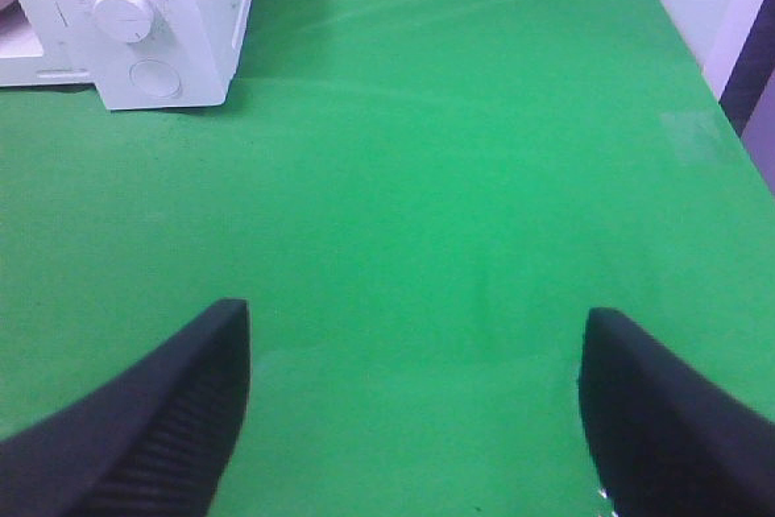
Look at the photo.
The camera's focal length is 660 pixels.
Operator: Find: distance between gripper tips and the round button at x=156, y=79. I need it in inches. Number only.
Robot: 17
